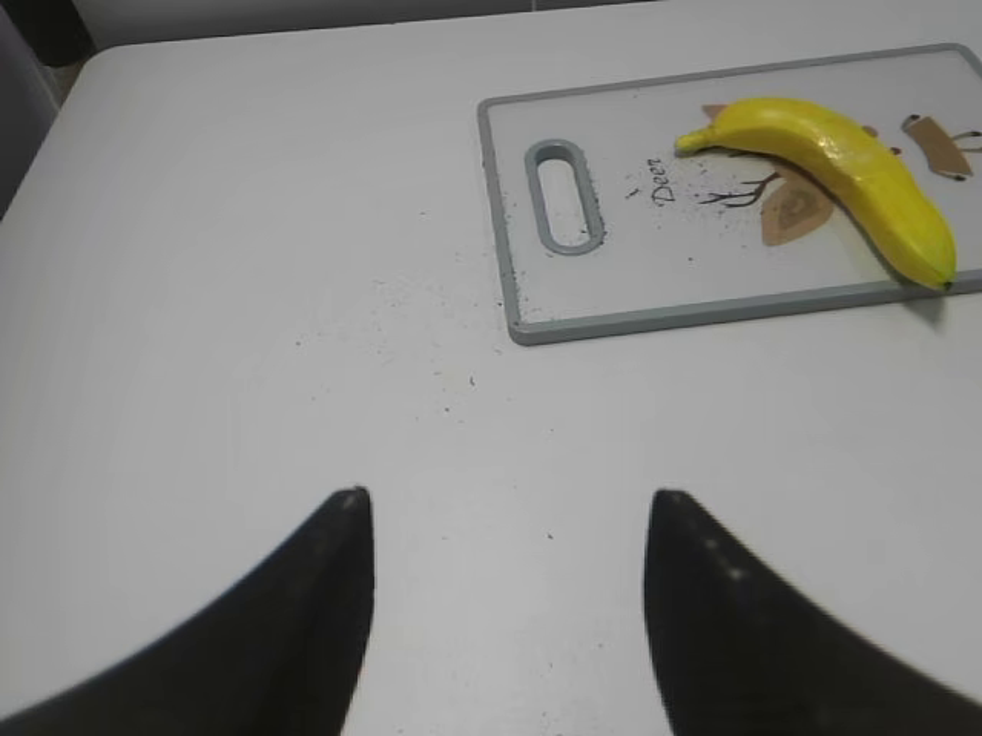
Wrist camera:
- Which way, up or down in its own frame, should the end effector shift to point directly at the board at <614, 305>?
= down
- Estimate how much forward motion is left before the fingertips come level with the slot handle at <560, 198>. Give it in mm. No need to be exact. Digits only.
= 390
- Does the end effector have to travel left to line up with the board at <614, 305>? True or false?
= False
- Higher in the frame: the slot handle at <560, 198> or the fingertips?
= The slot handle at <560, 198>
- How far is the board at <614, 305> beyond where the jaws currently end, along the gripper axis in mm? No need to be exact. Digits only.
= 308
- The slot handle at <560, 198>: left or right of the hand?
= right
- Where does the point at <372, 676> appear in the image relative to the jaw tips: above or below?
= Below
